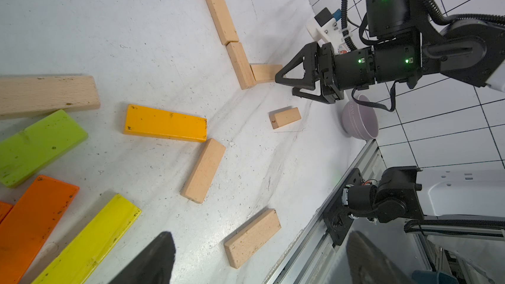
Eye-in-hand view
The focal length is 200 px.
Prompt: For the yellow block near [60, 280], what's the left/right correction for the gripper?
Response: Left: 15.1cm.

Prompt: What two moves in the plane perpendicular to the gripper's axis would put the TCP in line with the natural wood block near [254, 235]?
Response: Left: 0.1cm; down: 15.8cm.

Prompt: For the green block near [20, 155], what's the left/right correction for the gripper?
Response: Left: 18.4cm.

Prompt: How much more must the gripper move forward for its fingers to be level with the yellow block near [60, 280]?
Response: 2.5cm.

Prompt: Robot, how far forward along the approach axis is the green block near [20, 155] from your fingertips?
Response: 6.8cm.

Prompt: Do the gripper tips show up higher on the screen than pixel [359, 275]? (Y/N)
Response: Y.

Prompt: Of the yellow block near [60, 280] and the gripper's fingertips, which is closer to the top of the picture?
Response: The gripper's fingertips.

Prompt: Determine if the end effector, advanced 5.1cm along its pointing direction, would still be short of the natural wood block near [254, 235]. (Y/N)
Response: Y.

